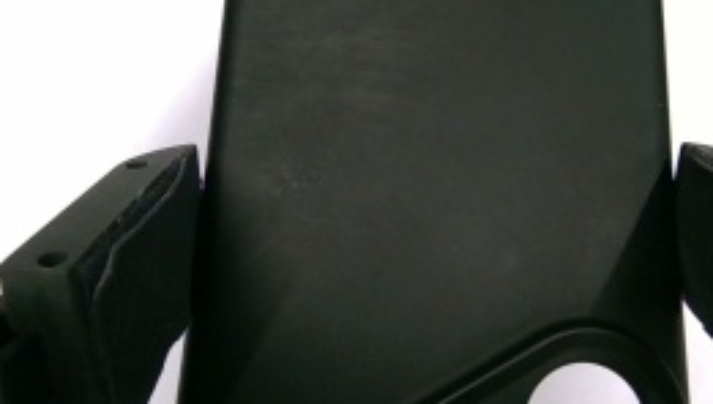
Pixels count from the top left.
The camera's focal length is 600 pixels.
Of pixel (45, 77) and pixel (413, 132), nearest the camera position is pixel (413, 132).
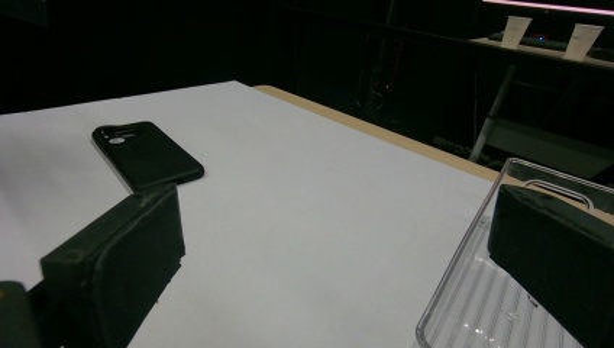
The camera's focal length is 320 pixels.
Of the case seen at (146, 154) and the tray seen at (498, 290), nearest the camera position is the tray.
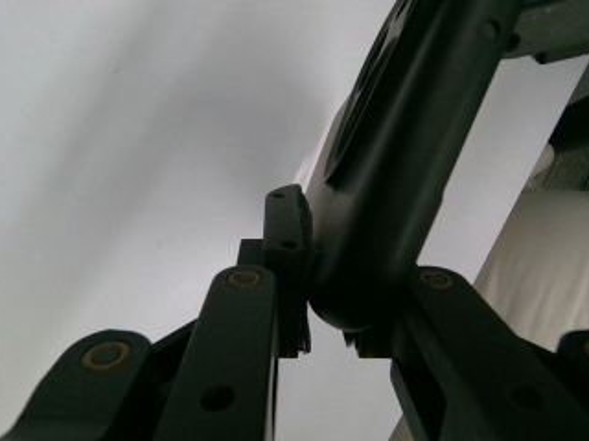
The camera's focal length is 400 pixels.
Of pixel (477, 296) and pixel (151, 83), nearest the camera position is pixel (477, 296).
